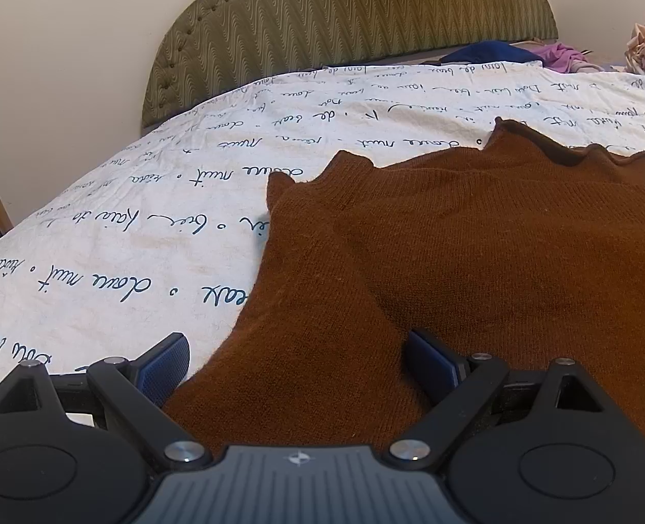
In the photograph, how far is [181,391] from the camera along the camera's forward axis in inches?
4.77

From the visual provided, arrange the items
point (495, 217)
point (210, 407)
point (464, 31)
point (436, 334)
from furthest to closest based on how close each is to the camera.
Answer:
point (464, 31)
point (495, 217)
point (436, 334)
point (210, 407)

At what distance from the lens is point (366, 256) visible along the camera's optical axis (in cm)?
17.8

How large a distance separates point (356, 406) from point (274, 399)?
28 mm

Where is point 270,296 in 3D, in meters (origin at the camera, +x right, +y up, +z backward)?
(-0.021, -0.014, -0.157)

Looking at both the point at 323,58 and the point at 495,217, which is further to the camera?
the point at 323,58

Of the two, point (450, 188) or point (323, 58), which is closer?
point (450, 188)

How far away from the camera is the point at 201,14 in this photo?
2.582 ft

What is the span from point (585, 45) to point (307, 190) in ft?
7.515

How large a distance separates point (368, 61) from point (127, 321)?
1.151 m

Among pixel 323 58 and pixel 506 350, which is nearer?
pixel 506 350

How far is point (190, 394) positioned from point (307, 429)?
0.136ft

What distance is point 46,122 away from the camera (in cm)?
72.1

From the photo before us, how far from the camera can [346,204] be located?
0.747 feet

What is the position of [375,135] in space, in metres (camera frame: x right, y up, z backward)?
(0.052, 0.119, -0.348)

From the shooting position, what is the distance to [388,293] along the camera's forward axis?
6.34 inches

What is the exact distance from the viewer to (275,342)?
0.138m

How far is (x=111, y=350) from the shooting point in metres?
0.166

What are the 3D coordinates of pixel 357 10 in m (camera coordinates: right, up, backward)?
(0.118, 0.762, -0.986)

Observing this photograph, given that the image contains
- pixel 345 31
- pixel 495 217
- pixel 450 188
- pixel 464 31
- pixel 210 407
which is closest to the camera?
pixel 210 407

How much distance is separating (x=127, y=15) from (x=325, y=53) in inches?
22.32

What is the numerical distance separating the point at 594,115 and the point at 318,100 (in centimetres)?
35.3

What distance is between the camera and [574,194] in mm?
217
